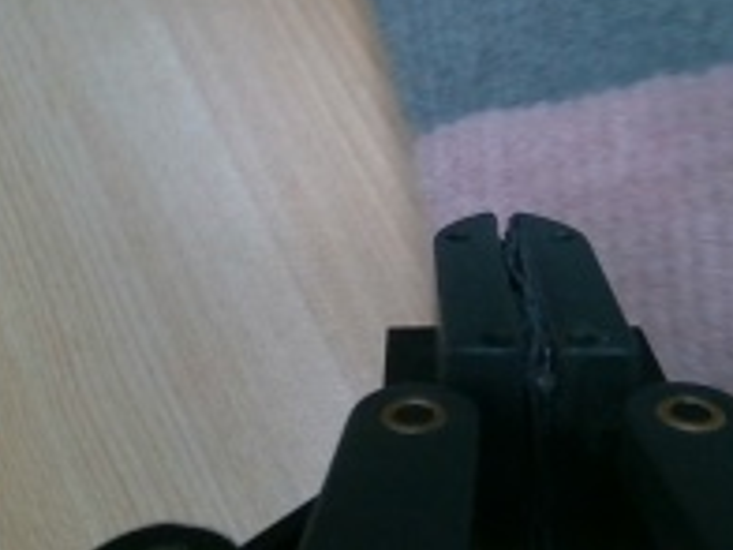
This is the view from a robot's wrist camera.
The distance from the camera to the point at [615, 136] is 0.129 m.
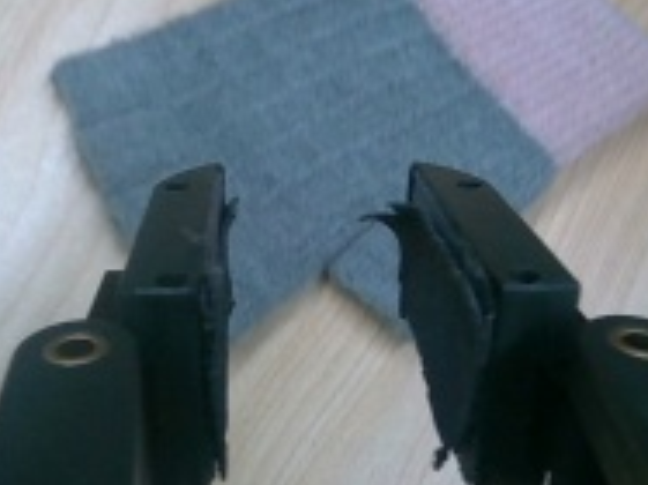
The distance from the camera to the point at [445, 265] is 0.094 m.
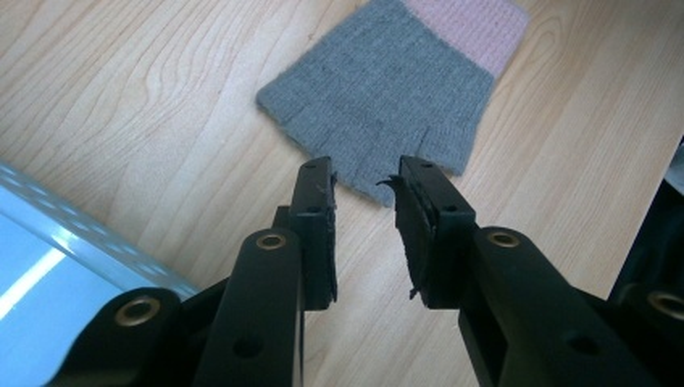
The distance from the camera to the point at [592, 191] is 0.219 m.
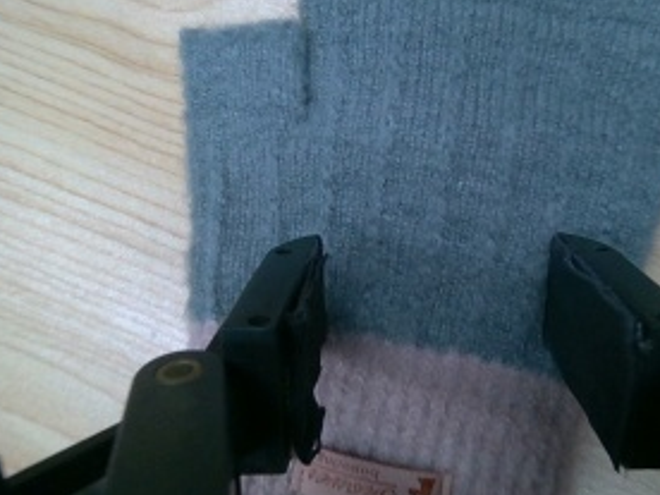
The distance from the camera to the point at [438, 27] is 0.109 m.
